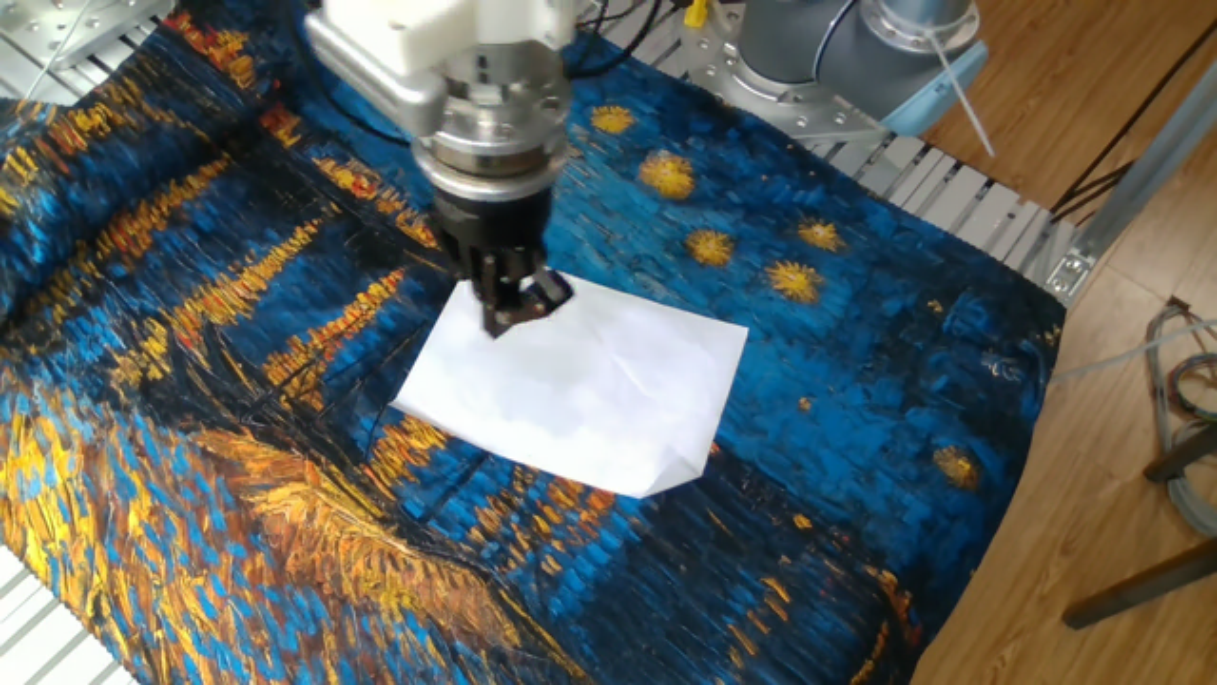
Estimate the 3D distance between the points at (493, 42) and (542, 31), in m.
0.027
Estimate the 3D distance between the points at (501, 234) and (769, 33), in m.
0.558
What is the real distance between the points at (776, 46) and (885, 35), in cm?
14.5
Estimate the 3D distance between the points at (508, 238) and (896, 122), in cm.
53.4
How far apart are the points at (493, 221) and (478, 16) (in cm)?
13.3
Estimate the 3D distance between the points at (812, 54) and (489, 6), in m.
0.603
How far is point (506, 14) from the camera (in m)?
0.407
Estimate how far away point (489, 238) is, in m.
0.522
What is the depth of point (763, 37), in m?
0.958
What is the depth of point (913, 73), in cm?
85.2
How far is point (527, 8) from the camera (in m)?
0.410
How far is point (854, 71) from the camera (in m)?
0.895
